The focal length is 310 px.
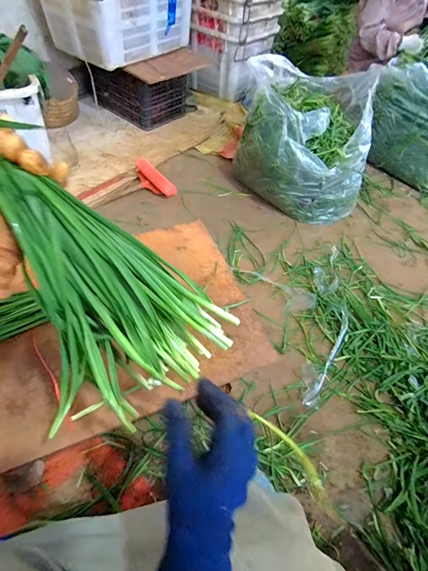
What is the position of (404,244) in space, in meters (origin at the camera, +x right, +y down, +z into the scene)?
(0.788, -0.168, 1.263)

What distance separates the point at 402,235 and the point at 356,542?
1106mm

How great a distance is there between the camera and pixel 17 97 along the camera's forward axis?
1.033 metres

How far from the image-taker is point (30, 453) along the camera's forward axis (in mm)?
438

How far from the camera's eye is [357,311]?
103.2 centimetres

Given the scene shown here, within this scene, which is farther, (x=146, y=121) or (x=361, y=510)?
(x=146, y=121)

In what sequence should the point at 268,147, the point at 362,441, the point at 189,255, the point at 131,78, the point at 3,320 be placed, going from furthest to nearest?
the point at 131,78, the point at 268,147, the point at 362,441, the point at 189,255, the point at 3,320

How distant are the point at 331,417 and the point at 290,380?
0.462ft

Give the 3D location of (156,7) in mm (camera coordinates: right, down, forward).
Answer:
(-253, -1222, 1343)

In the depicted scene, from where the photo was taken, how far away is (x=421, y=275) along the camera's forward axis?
1183mm

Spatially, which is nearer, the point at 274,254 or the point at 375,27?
the point at 274,254

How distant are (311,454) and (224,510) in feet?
2.049

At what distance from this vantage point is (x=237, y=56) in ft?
5.403

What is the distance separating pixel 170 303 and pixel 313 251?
97.5 centimetres

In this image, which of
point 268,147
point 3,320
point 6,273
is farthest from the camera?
point 268,147

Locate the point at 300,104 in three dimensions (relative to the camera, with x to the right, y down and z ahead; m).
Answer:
(0.319, -0.667, 1.128)

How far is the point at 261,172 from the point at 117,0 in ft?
2.847

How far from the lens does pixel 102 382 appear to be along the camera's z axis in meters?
0.299

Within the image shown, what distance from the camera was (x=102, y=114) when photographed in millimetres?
1633

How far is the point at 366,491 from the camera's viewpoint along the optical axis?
741 millimetres

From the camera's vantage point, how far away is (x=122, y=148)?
1473mm

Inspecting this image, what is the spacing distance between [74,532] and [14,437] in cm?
18.1

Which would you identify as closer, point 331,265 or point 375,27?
point 331,265
